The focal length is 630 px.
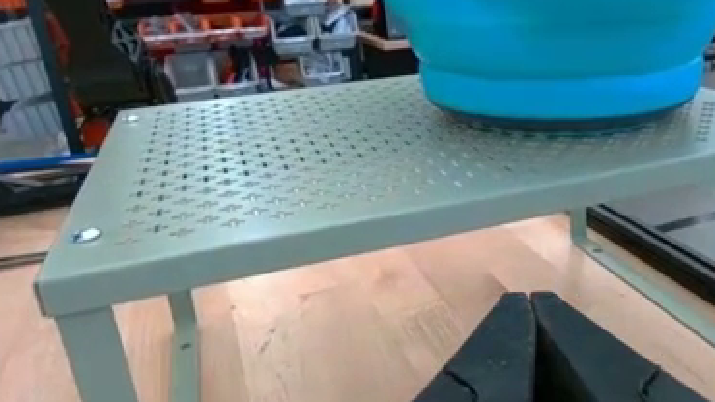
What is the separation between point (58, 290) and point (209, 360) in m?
0.237

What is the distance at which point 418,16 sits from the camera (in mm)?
273

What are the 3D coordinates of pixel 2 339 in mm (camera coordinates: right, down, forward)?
(-245, 97, 482)

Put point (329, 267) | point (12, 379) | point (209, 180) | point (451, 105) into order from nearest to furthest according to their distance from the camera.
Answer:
point (209, 180)
point (451, 105)
point (12, 379)
point (329, 267)

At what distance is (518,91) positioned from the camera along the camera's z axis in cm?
26.3

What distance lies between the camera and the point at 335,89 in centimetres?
40.9

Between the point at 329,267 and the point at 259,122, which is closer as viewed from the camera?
the point at 259,122

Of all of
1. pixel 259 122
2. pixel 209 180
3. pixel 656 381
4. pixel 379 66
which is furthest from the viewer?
pixel 379 66

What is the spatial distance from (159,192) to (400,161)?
3.71 inches

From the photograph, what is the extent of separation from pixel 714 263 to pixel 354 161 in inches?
11.89

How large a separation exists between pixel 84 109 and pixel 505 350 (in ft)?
2.339

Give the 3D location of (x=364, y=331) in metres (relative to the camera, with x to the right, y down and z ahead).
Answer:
(0.006, 0.088, 0.427)

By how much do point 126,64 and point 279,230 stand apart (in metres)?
0.530

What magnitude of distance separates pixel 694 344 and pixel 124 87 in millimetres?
591

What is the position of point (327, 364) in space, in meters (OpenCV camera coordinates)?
(-0.017, 0.102, 0.398)

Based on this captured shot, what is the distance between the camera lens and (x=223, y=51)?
8.755 ft

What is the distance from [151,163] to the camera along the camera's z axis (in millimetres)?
294

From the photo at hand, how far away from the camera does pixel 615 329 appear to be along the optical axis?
0.383 m

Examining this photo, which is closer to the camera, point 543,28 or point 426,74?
point 543,28

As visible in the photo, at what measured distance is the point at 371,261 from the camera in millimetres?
522

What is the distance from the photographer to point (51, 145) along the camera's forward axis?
10.234 ft

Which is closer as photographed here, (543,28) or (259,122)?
(543,28)

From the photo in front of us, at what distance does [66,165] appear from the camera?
0.823m
